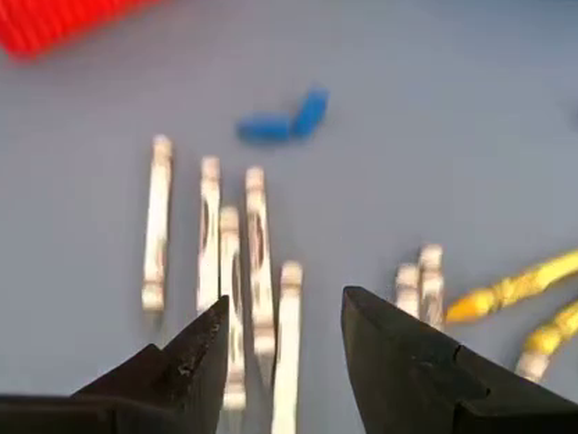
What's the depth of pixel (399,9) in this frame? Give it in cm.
26.0
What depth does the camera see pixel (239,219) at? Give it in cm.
19.5
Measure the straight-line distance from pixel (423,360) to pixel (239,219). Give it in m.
0.132
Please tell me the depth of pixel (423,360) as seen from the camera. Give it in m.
0.071
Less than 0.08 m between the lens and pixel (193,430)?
yes
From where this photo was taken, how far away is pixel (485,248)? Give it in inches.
7.9
